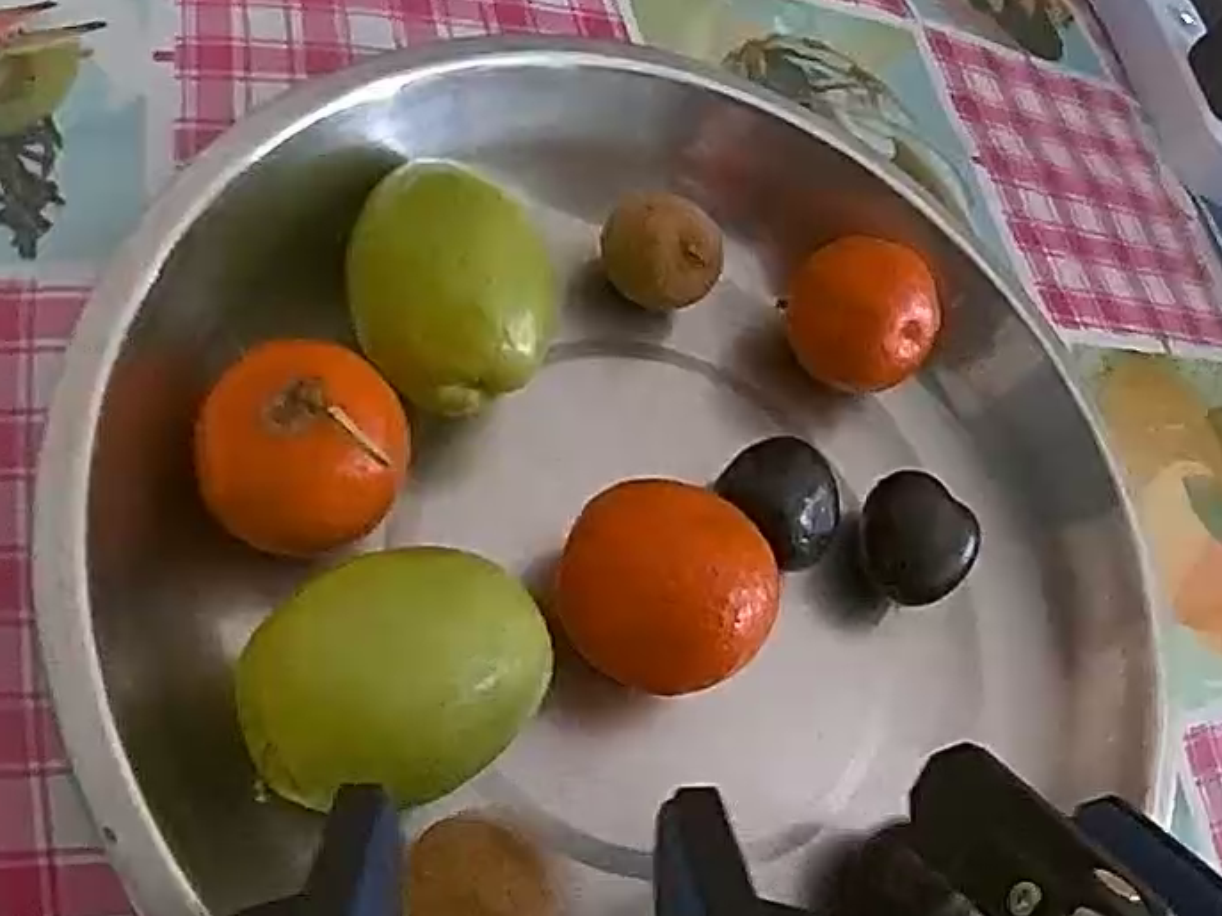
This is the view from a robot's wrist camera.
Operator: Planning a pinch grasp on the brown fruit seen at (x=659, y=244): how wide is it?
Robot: 0.027 meters
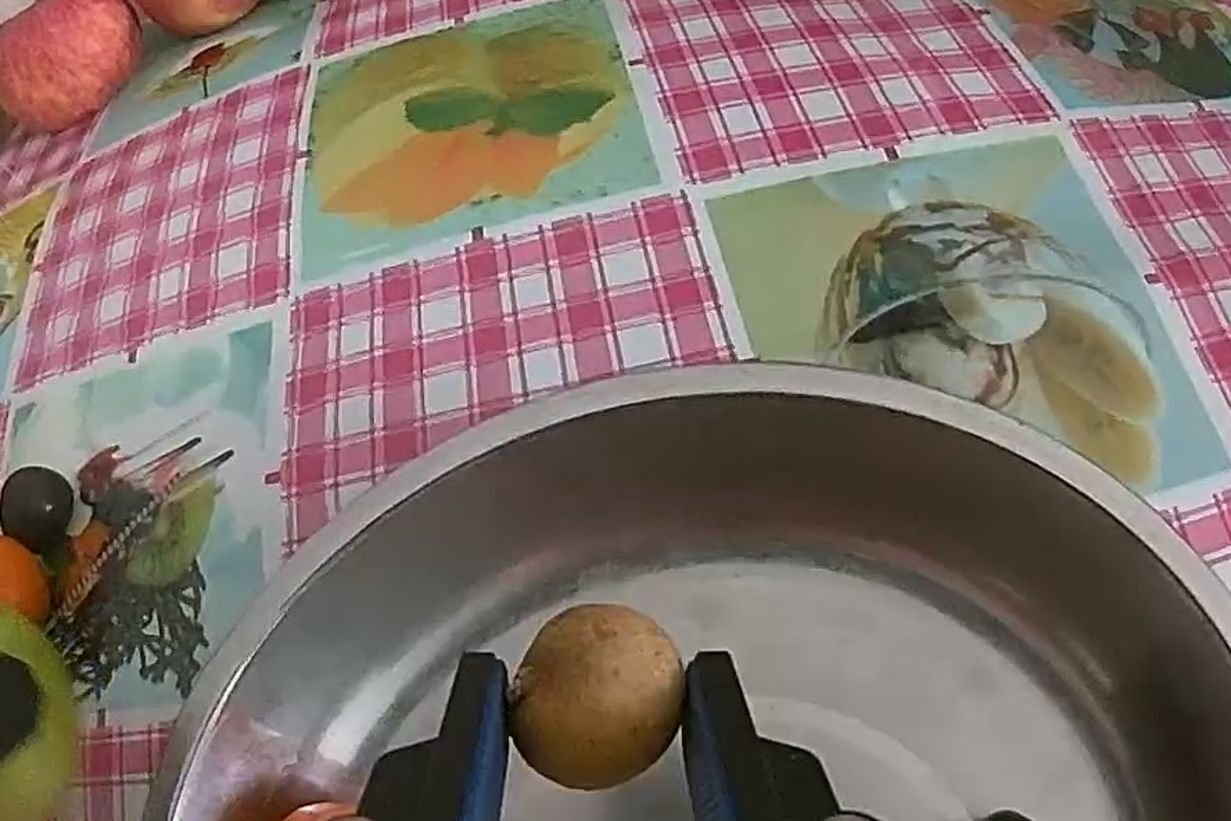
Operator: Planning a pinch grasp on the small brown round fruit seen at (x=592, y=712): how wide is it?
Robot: 0.024 meters
